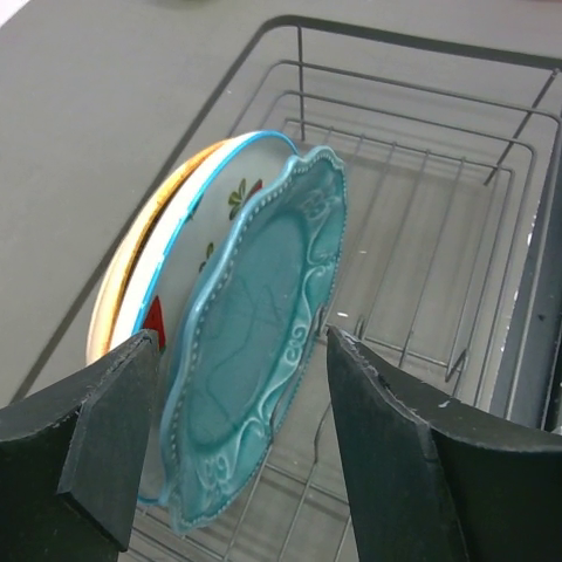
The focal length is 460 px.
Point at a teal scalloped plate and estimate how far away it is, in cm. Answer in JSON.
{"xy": [246, 336], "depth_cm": 26.3}
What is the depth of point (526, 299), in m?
0.355
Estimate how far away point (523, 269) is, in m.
0.366
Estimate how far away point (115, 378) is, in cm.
10.2
